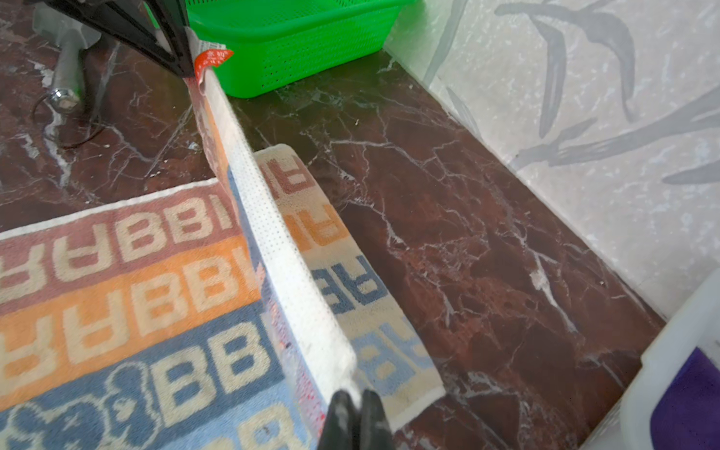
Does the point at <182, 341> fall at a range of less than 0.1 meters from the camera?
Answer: Nope.
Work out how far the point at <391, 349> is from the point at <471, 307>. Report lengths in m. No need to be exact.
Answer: 0.09 meters.
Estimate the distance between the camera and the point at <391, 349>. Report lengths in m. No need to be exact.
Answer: 0.27 meters.
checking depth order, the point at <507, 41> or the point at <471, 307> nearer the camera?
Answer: The point at <471, 307>.
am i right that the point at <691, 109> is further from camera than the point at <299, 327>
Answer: Yep.
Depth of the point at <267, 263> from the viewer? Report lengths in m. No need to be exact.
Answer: 0.15 meters.
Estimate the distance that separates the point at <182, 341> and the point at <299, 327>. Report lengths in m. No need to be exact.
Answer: 0.16 meters.
